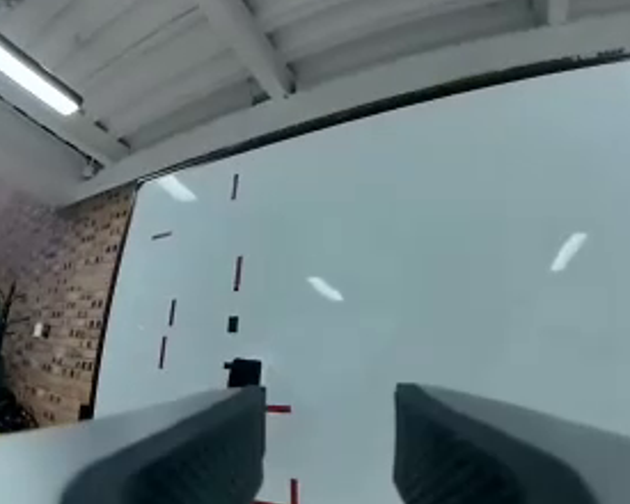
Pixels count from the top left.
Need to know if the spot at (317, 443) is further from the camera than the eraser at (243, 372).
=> no
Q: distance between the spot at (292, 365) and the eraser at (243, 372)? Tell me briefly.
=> About 8.7 cm, straight-line.
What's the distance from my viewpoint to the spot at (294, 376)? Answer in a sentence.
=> Its depth is about 51.1 cm.
